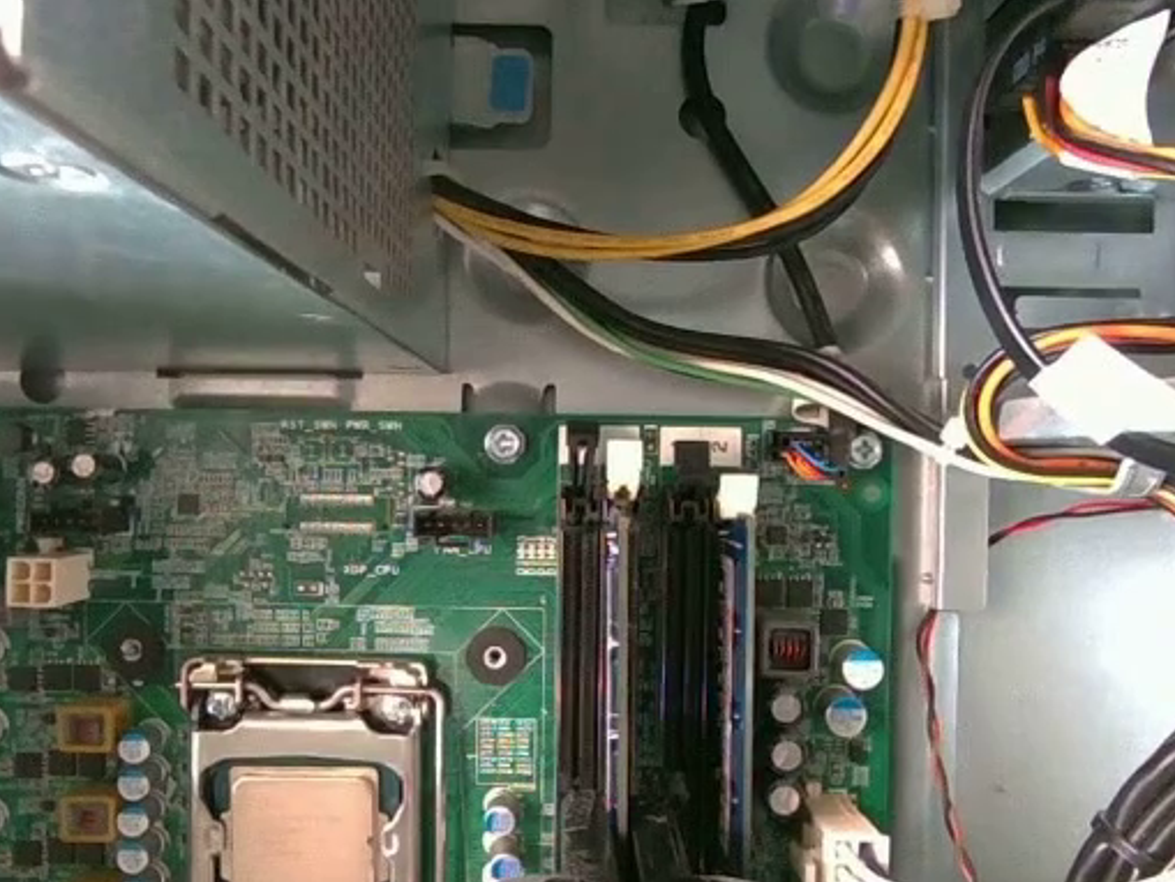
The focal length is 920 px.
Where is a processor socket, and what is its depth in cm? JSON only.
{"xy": [301, 834], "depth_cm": 18.3}
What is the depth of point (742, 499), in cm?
16.6
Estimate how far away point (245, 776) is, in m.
0.183
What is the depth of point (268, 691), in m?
0.186
